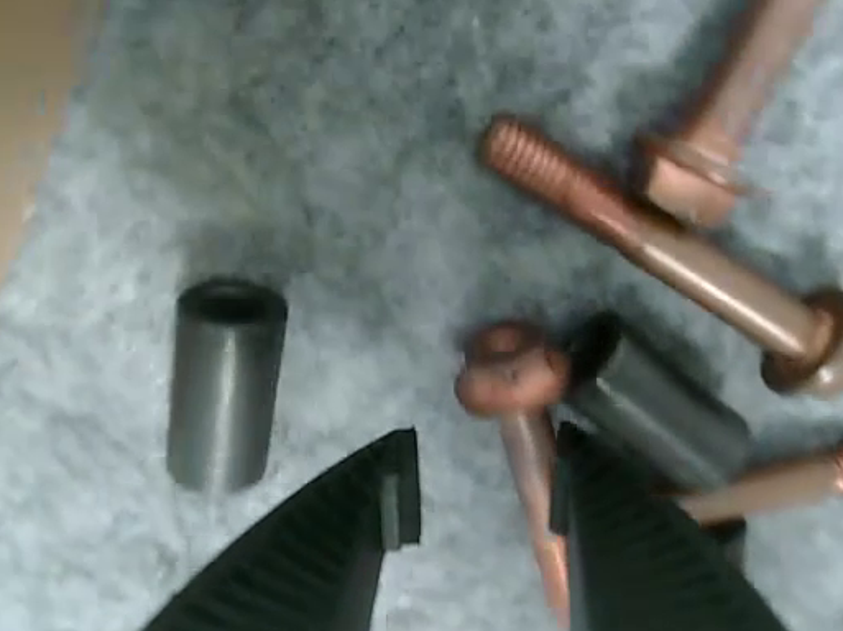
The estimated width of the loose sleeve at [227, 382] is 1.7 cm.
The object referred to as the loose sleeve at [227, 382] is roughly 3.7 cm long.
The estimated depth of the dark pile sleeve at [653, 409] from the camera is 12.7 cm.
